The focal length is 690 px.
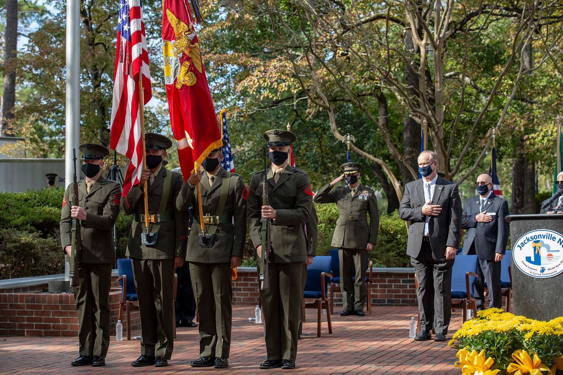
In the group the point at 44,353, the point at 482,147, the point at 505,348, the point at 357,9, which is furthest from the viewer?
the point at 482,147

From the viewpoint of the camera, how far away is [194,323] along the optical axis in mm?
9828

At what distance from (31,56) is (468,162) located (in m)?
15.7

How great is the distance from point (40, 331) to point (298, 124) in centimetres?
1586

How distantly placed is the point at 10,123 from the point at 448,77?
1545 centimetres

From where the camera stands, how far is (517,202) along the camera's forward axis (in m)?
24.2

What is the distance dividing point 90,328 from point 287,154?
2.63m

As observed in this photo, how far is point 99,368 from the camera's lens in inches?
263

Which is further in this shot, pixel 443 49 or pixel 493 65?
pixel 493 65

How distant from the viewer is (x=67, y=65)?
9.27 meters

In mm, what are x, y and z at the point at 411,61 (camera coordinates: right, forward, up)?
(2755, 14562, 2669)

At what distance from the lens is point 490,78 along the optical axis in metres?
19.9

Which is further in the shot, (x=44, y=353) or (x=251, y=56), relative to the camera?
(x=251, y=56)

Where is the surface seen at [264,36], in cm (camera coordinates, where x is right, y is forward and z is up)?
(-51, 2034, 449)

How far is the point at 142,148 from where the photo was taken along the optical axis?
6.81 metres

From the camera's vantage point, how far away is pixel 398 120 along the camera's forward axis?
72.4ft

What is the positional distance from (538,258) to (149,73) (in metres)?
4.44

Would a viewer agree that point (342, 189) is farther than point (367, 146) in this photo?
No

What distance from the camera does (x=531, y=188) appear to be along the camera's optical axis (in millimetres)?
24891

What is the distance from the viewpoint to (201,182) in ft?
22.7

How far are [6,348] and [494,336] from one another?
5.60 metres

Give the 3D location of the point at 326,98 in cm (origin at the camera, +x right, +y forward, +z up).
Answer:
(88, 1362, 177)

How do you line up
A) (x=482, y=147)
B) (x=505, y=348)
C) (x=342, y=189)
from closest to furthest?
(x=505, y=348)
(x=342, y=189)
(x=482, y=147)
